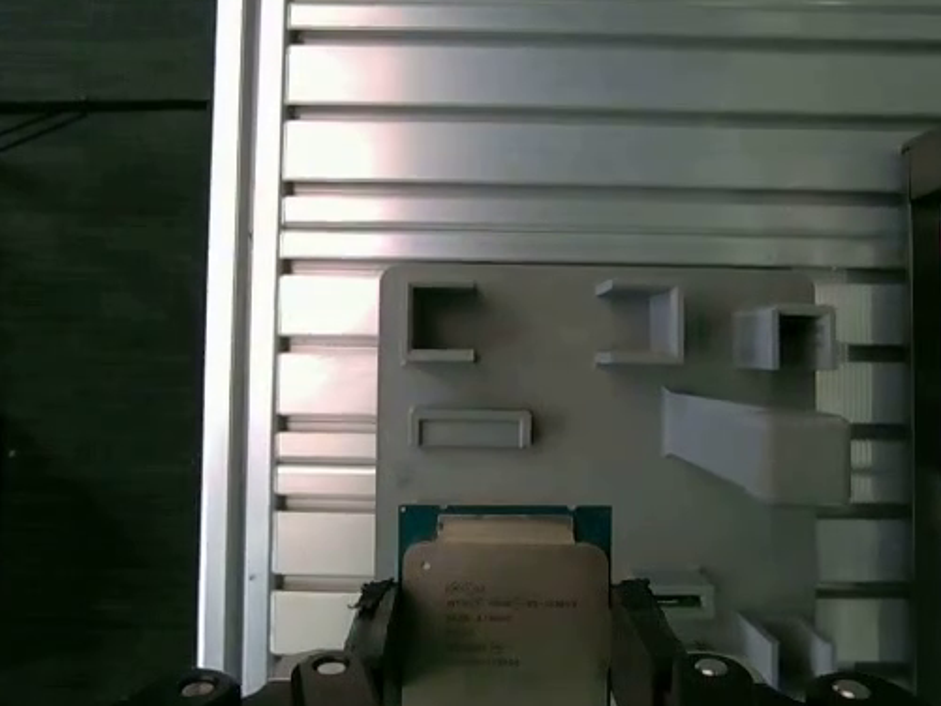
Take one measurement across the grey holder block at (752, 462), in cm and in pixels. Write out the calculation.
True size: about 2.9 cm
Opposite edges: (748, 493), (761, 406)
Apparent size = sqrt((761 - 748)^2 + (493 - 406)^2) = 88 px
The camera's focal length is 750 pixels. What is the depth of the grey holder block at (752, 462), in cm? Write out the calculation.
Depth = focal length * true size / apparent size = 750 * 2.9 / 88 = 24.7 cm
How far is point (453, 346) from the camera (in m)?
0.37
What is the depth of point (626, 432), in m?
0.37
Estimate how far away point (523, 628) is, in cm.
15.1
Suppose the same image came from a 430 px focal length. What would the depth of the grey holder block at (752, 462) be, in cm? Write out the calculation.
Depth = focal length * true size / apparent size = 430 * 2.9 / 88 = 14.2 cm
